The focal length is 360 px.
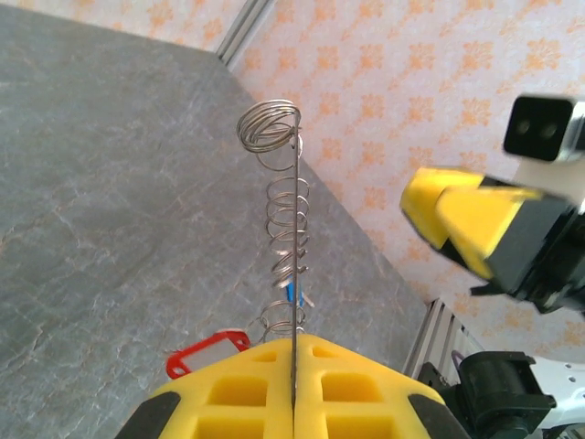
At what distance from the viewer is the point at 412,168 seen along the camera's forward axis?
0.72m

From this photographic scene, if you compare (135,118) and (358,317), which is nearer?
(135,118)

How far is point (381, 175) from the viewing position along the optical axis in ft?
2.47

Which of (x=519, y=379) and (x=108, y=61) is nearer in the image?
(x=519, y=379)

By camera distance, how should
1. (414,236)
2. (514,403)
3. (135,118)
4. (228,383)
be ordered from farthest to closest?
1. (414,236)
2. (135,118)
3. (514,403)
4. (228,383)

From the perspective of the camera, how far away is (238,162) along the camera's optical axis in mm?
583

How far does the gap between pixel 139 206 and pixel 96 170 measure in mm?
59

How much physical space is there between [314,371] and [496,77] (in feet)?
2.29

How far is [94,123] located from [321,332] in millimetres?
381

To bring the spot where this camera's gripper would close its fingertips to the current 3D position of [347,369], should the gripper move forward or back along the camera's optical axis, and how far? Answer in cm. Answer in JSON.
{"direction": "back", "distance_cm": 2.1}

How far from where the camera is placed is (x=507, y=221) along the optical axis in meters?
0.19

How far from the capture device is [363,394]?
7.1 cm

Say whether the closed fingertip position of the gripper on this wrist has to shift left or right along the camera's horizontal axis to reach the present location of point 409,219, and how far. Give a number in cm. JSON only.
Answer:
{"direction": "right", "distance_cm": 8.3}

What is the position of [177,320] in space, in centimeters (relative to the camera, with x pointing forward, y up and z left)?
(34.2, -9.6, 10.5)

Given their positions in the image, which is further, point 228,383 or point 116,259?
point 116,259

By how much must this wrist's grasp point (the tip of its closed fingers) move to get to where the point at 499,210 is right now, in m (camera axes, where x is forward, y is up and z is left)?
(0.095, 0.040, -0.111)

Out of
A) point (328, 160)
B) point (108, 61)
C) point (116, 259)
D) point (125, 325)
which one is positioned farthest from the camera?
point (328, 160)

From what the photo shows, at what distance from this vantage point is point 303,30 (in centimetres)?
75.9

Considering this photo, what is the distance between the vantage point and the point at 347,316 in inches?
20.24

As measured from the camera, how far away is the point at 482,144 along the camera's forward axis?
64.7cm

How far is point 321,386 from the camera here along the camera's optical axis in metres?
0.07

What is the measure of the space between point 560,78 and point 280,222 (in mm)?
504

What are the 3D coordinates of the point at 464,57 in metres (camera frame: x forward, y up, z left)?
(0.627, 0.287, -0.311)

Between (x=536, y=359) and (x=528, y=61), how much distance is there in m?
0.47

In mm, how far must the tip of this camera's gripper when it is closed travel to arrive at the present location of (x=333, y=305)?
430

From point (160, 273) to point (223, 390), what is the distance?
1.025ft

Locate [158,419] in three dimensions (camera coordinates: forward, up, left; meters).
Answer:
(0.057, -0.032, 0.021)
